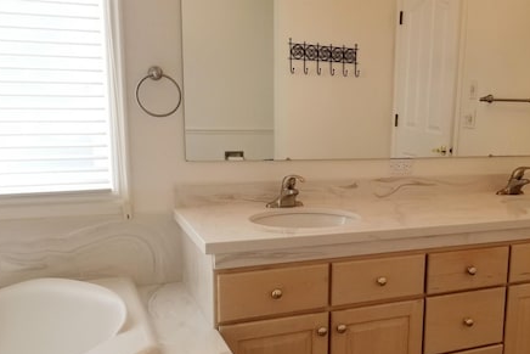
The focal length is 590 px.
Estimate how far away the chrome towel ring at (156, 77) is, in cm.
212.5
